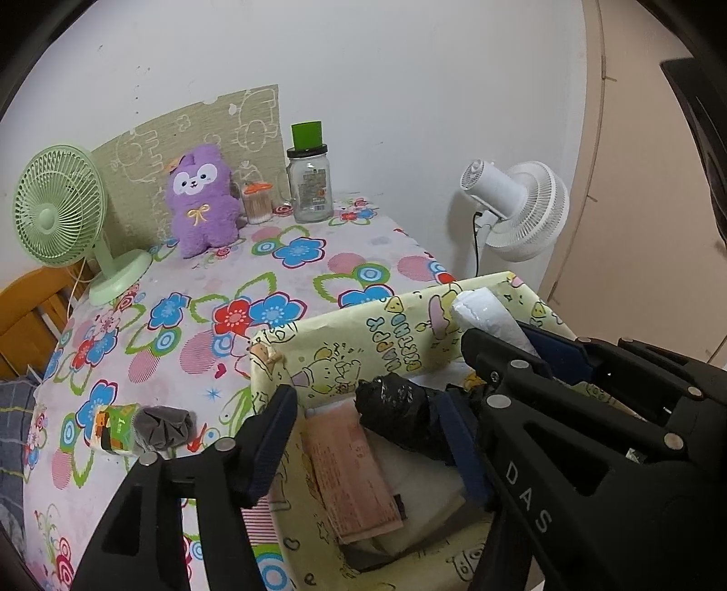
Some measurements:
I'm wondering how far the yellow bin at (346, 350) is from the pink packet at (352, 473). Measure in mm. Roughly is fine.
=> 77 mm.
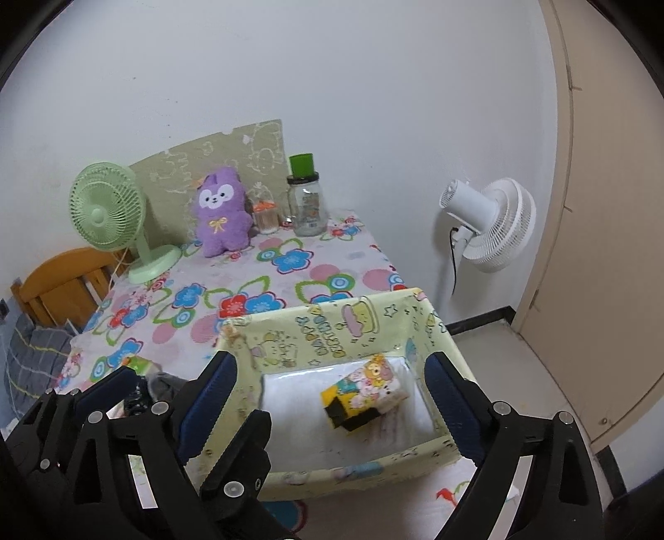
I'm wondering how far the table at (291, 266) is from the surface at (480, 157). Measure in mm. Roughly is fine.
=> 705 mm.
